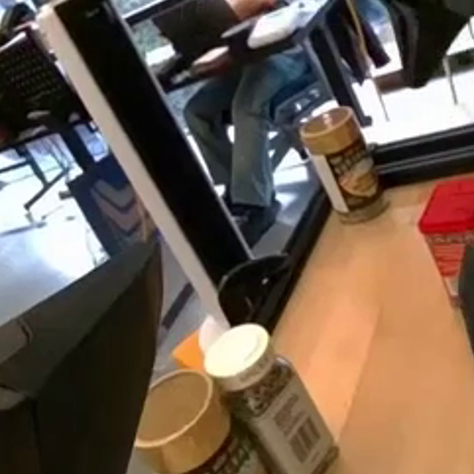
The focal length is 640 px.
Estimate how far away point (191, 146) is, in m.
1.491
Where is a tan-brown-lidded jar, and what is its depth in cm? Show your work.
Pixel: (333, 138)
Edges: (323, 114), (365, 218)
Apparent size = √((365 − 323)² + (218 − 114)²) = 112 px
Real size ≈ 11.8 cm
Depth = focal length × real size ÷ apparent size = 640 × 11.8 ÷ 112 = 67.4 cm
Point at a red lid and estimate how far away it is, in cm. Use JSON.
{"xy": [459, 199], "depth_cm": 47.8}
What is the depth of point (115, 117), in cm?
137.8
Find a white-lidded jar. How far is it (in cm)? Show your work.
Pixel: (254, 374)
Edges: (248, 426), (304, 386)
Apparent size = √((304 − 248)² + (426 − 386)²) = 69 px
Real size ≈ 4.4 cm
Depth = focal length × real size ÷ apparent size = 640 × 4.4 ÷ 69 = 40.8 cm
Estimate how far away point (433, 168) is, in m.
0.679
